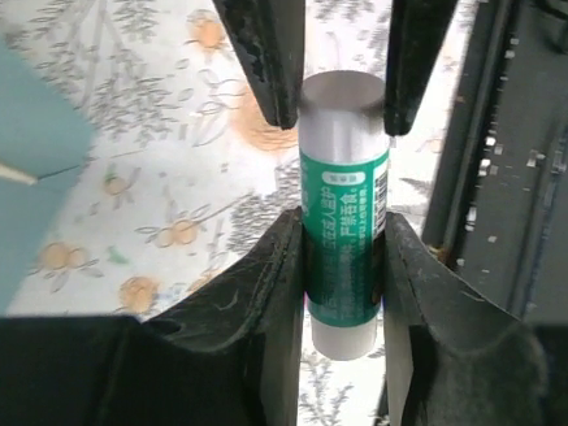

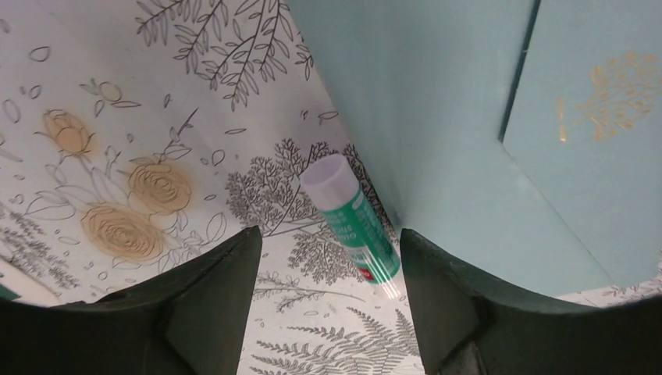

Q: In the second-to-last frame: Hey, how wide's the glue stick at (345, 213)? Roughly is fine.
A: 2 centimeters
